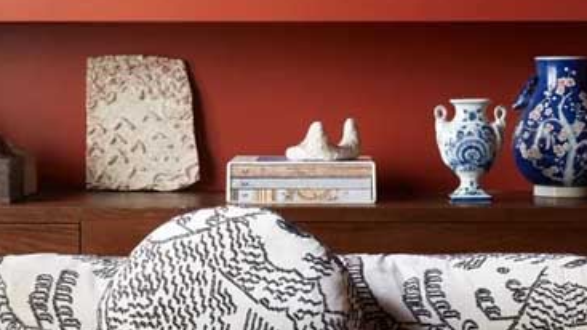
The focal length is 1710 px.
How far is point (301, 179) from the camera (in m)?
3.824
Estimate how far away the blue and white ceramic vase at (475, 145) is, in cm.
394.3
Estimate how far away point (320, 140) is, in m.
3.883
